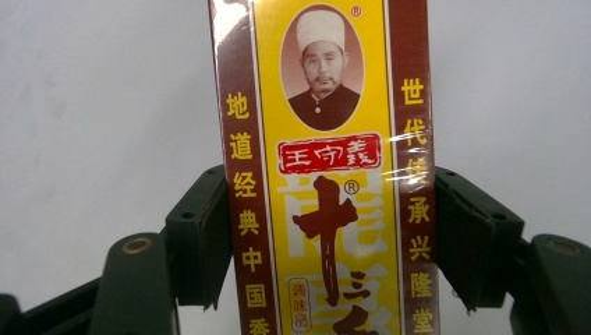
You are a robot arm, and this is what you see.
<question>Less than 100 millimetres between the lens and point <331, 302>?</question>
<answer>yes</answer>
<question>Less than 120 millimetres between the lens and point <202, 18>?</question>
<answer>no</answer>
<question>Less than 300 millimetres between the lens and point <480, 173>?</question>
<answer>yes</answer>
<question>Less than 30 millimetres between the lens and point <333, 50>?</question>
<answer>no</answer>
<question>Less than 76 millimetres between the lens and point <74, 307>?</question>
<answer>yes</answer>
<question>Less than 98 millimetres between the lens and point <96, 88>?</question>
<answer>no</answer>
